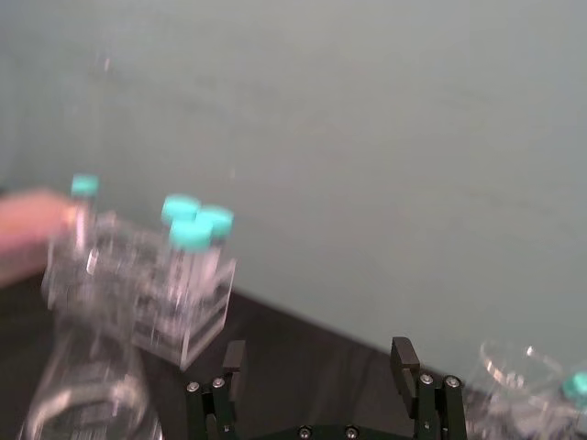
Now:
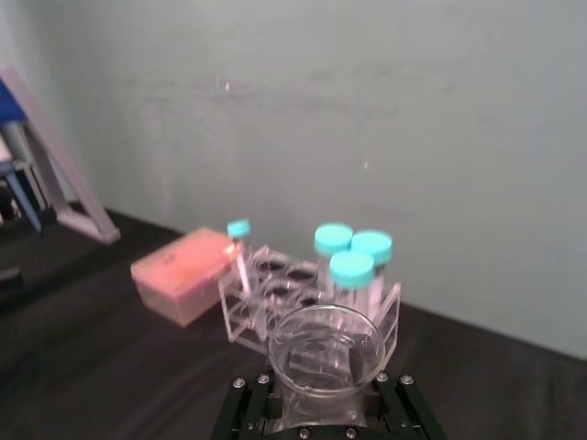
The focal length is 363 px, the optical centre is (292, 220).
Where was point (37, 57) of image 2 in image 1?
out of view
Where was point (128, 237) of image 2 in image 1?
out of view
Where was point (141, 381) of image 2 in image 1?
out of view
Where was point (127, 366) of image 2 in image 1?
out of view
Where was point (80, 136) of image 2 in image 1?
out of view
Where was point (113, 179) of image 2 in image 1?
out of view
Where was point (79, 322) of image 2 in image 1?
out of view
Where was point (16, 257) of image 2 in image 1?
out of view
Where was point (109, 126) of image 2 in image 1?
out of view
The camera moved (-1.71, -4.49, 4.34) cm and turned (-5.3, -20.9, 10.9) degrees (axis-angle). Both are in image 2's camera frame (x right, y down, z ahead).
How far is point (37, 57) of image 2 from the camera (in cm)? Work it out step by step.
Same point in image 1: out of view, so can't triangulate
Depth by eye ≈ 73.3 cm
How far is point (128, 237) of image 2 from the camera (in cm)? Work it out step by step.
Same point in image 1: out of view, so can't triangulate
Depth by eye ≈ 51.1 cm
